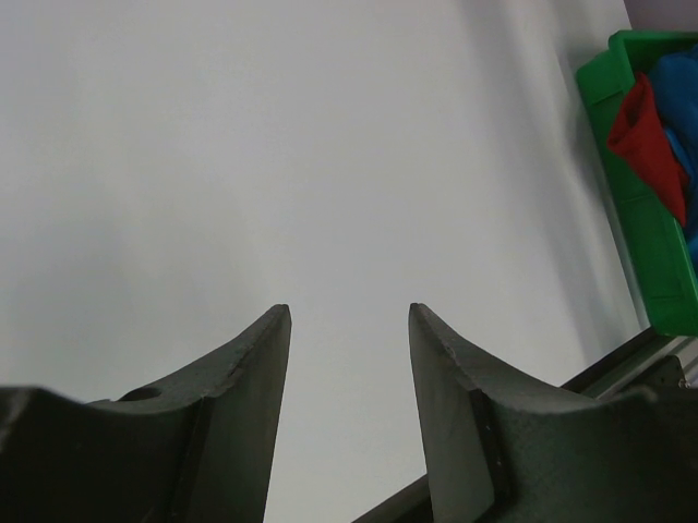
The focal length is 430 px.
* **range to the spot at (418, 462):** 33.5 centimetres
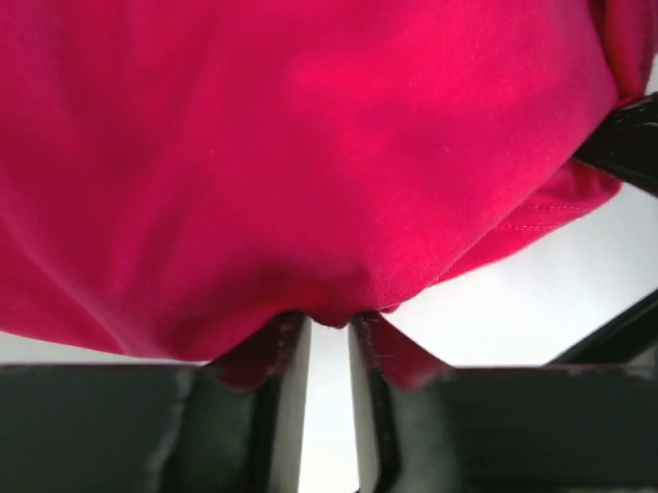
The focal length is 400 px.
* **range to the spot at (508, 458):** 2.9 centimetres
